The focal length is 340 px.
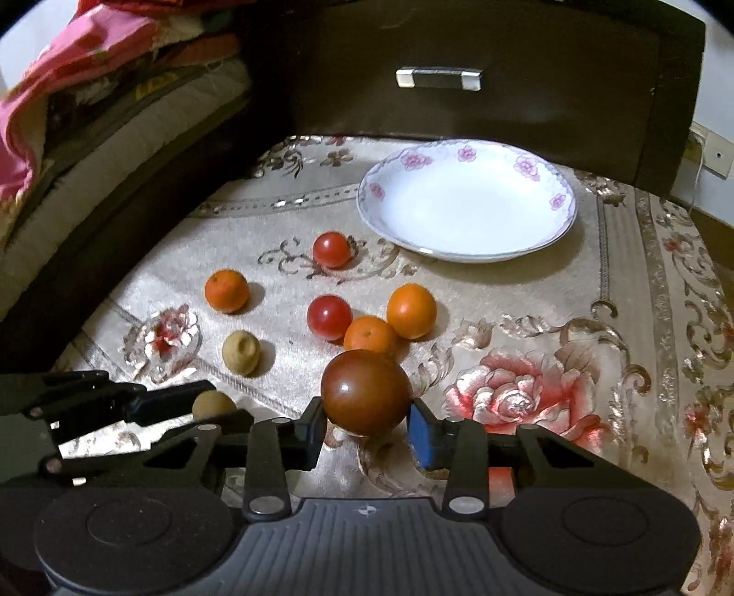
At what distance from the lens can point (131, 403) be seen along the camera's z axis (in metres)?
0.14

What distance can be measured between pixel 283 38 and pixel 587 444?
498 millimetres

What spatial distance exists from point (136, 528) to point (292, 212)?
0.32 m

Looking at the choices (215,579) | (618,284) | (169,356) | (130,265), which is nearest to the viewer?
(215,579)

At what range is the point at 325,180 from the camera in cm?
34.9

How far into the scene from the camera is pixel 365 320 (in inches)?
7.70

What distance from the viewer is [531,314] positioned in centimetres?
20.4

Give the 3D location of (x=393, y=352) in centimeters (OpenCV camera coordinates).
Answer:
(1.4, 1.7, 19.5)

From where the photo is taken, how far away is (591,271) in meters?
0.21

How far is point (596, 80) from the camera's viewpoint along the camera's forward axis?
0.661 feet

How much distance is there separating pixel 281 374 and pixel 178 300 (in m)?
0.14

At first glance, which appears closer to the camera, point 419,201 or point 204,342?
point 204,342

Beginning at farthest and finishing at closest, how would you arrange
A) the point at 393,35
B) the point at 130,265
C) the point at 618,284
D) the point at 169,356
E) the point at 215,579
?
the point at 130,265, the point at 393,35, the point at 169,356, the point at 618,284, the point at 215,579

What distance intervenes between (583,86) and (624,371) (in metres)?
0.26

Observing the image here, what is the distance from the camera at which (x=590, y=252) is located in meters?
0.23

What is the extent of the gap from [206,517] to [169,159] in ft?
1.39

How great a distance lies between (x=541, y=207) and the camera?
24.6 cm

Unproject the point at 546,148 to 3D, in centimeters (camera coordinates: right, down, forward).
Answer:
(18.7, -18.4, 28.9)

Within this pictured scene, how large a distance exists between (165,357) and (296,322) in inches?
4.38

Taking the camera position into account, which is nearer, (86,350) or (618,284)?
(618,284)

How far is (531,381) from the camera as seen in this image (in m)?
0.18

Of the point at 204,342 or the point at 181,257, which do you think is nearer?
the point at 204,342

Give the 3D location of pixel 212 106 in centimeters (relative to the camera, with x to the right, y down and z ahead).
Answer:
(-20.7, -28.7, 35.0)
